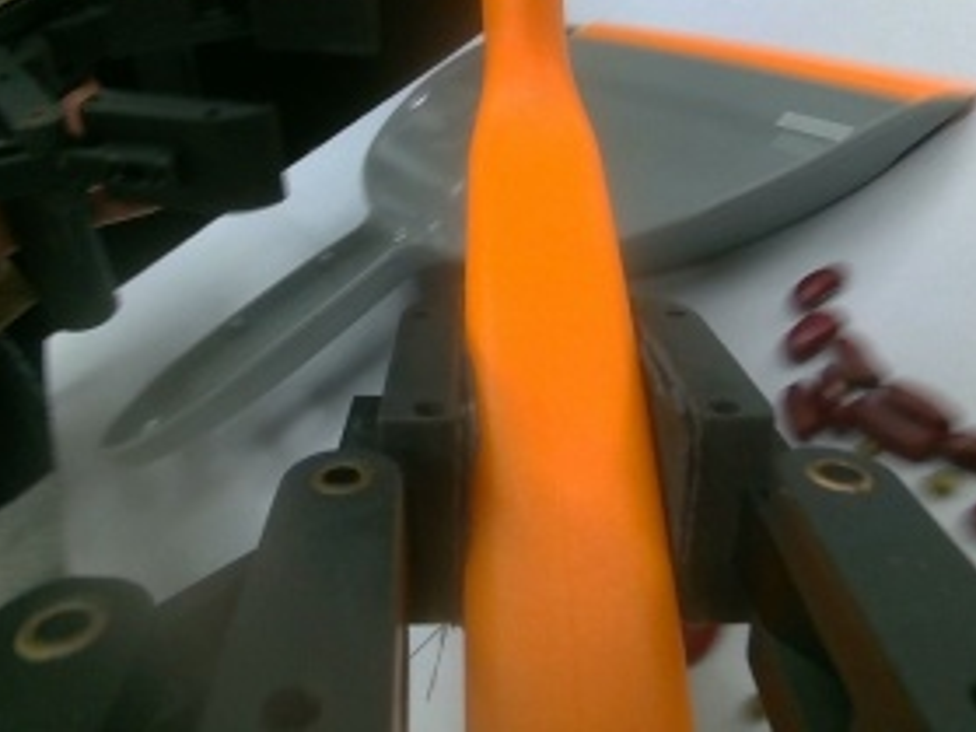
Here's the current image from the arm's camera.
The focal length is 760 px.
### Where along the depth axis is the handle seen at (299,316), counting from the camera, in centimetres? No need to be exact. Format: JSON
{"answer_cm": 22}

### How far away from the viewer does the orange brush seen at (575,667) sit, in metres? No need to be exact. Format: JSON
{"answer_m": 0.07}

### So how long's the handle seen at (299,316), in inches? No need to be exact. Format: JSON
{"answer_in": 4}

